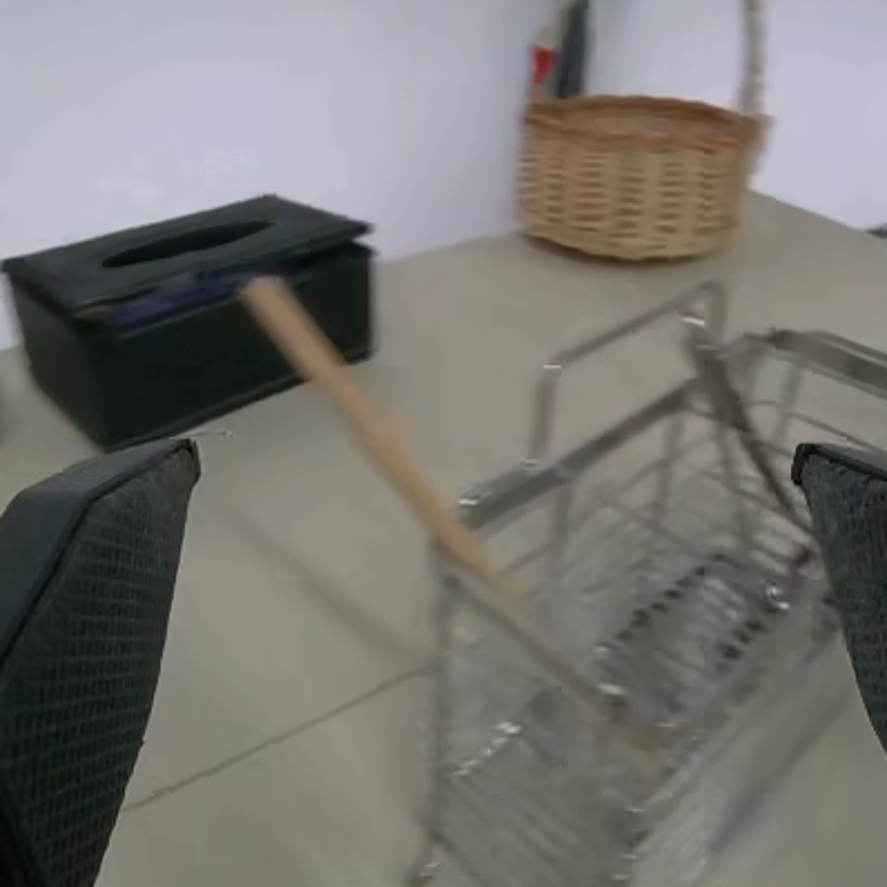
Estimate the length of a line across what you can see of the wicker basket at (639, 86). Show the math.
True size ≈ 19.1 cm
Opposite edges: (533, 74), (761, 101)
Apparent size = √((761 - 533)² + (101 - 74)²) = 230 px
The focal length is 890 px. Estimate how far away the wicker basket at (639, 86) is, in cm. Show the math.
Depth = focal length · true size / apparent size = 890 · 19.1 / 230 = 73.9 cm
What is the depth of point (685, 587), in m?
0.374
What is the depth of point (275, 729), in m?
0.344
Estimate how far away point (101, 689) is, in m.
0.075
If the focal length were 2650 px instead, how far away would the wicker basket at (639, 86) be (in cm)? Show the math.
Depth = focal length · true size / apparent size = 2650 · 19.1 / 230 = 220.1 cm
